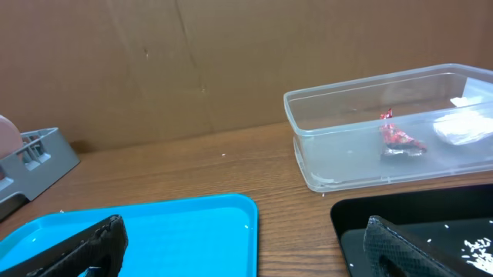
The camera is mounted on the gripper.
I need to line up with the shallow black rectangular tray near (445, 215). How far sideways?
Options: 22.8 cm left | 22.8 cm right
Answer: 22.8 cm right
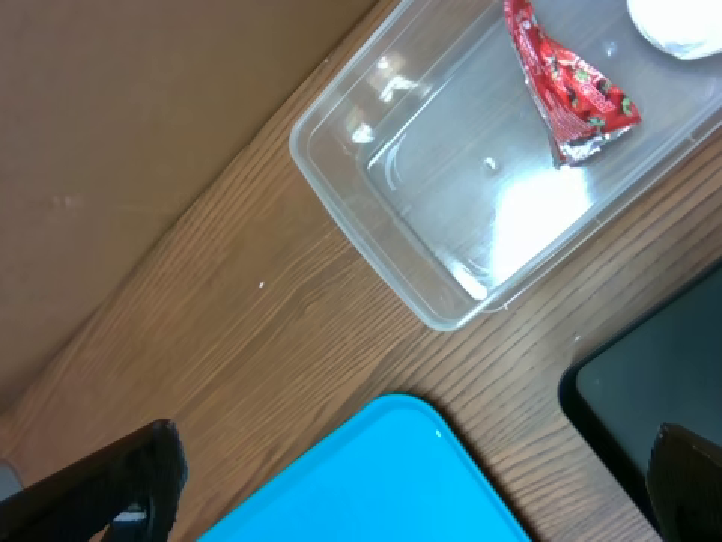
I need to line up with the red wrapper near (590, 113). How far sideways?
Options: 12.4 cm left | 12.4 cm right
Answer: 12.4 cm right
